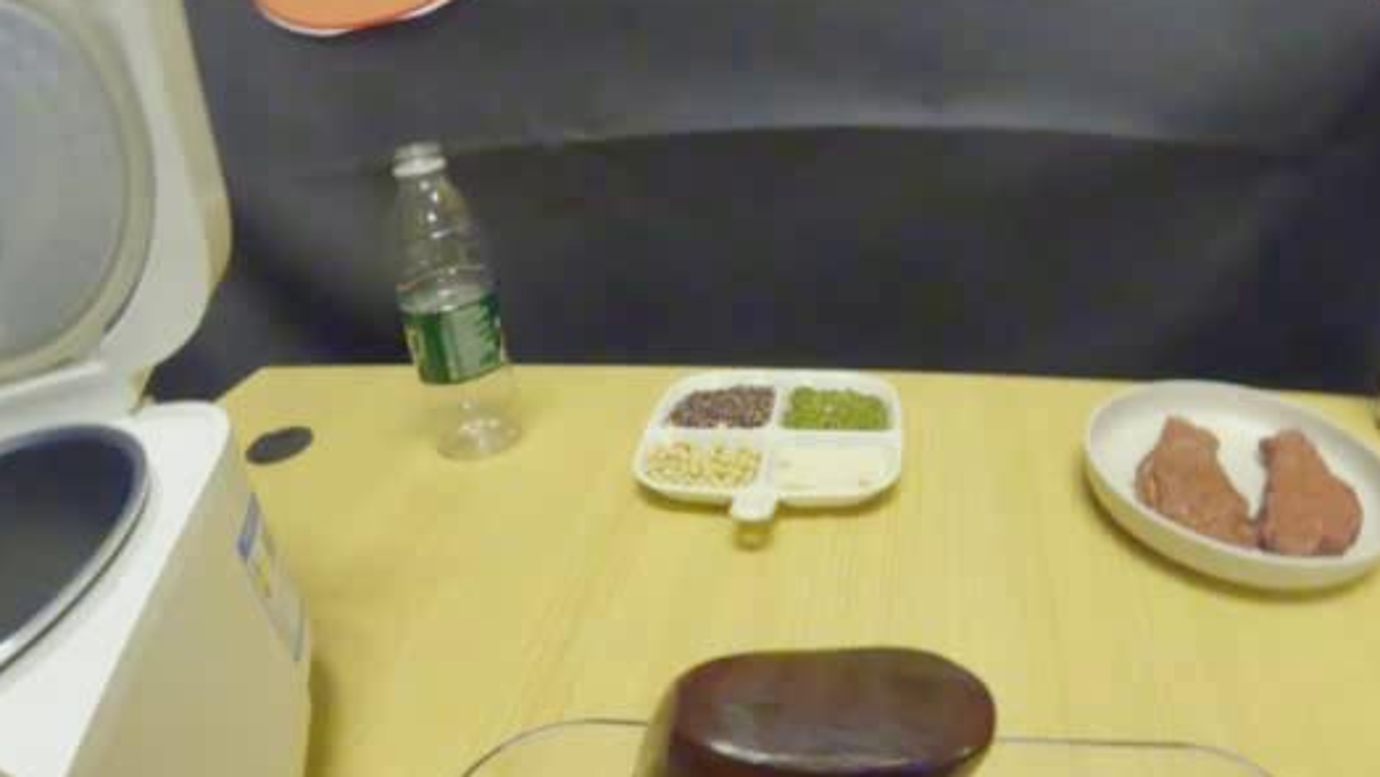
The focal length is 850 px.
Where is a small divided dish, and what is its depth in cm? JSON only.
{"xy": [743, 462], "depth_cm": 50.5}
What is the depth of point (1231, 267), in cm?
60.4
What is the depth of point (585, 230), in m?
0.70
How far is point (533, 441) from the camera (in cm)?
58.1
